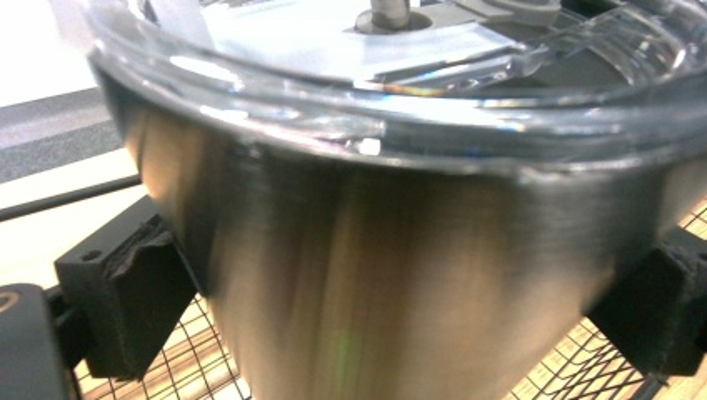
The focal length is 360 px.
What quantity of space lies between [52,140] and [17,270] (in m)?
1.341

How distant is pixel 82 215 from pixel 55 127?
137.9cm

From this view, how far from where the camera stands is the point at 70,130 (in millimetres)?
1288

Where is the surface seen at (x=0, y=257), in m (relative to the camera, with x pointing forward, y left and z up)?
(0.236, 0.231, -0.037)

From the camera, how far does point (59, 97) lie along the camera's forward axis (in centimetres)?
141.0

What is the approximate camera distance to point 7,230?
25.0 centimetres

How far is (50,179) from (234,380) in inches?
9.05

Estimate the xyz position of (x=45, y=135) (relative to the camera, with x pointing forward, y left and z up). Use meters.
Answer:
(1.264, 1.084, 0.227)

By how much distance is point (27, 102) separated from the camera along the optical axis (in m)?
1.373

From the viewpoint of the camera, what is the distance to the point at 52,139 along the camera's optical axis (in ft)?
4.111

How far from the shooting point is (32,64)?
1273 millimetres

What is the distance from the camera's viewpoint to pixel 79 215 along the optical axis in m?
0.262

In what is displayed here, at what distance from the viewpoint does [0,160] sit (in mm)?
1172
